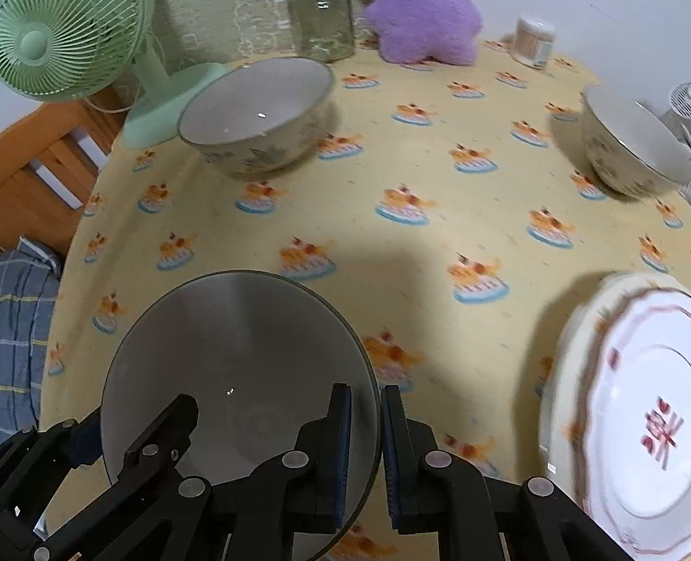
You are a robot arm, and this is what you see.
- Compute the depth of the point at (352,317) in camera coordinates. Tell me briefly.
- Depth: 20.2 centimetres.
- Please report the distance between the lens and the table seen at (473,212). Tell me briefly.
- Around 22.7 centimetres.
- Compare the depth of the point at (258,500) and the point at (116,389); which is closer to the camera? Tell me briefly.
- The point at (258,500) is nearer.
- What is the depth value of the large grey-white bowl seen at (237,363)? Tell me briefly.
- 14.7 centimetres, roughly.
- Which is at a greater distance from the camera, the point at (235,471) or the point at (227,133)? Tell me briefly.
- I'd go with the point at (227,133).
